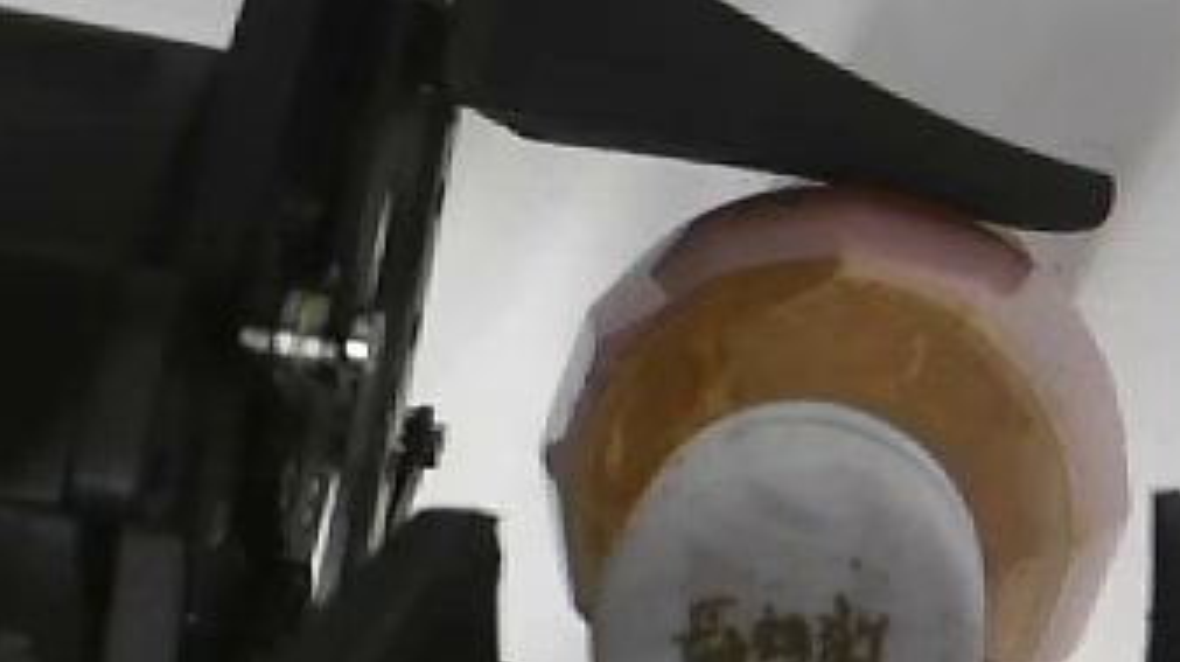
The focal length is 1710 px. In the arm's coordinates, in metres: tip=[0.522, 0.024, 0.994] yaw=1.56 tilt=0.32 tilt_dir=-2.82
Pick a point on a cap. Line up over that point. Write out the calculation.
Cap: at (782, 621)
Going straight down, the gripper lands at: (832, 604)
Offset right in the image ≈ -0.004 m
Offset up in the image ≈ -0.001 m
Image right, in the arm's axes = (cos(yaw), sin(yaw)) = (cos(1.56), sin(1.56)) = (0.011, 1.000)
Image up, in the arm's axes = (-sin(yaw), cos(yaw)) = (-1.000, 0.011)
Move = offset right × image right + offset up × image up = -0.004 × (0.011, 1.000) + (-0.001) × (-1.000, 0.011) = (0.001, -0.004) m
Target = tip + move = (0.522, 0.024) + (0.001, -0.004) = (0.523, 0.020) m
Distance to move = √(0.001² + (-0.004)²) = 0.004 m
Lined up already (within 0.02 m)? 0.004 < 0.02, so yes
